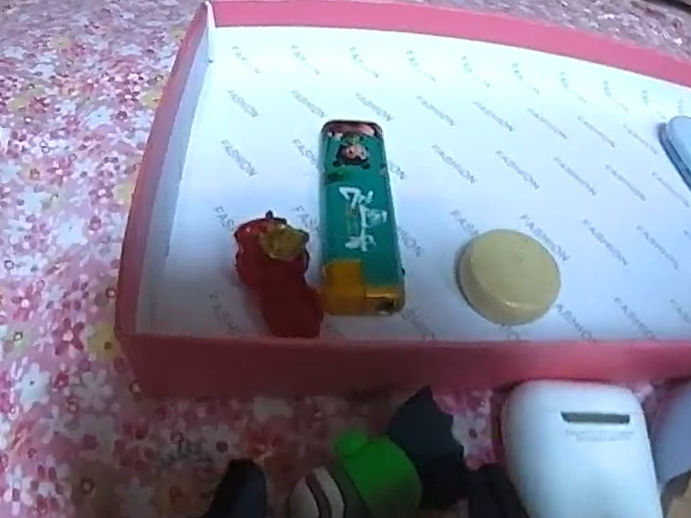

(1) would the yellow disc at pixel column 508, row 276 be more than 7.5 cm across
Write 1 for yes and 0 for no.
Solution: 0
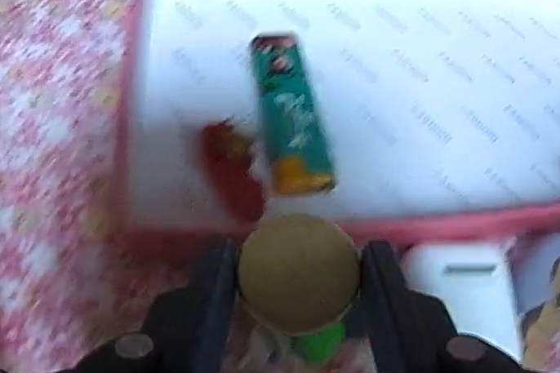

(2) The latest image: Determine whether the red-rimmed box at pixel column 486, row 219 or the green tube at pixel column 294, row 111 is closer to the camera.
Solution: The red-rimmed box, it seems.
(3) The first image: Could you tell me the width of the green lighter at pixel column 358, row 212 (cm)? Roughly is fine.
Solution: It measures about 2 cm.
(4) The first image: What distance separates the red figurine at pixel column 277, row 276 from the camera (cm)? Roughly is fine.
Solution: The camera is 15 cm from the red figurine at pixel column 277, row 276.
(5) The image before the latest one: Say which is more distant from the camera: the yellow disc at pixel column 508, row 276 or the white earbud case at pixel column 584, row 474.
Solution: The yellow disc sits farther back.
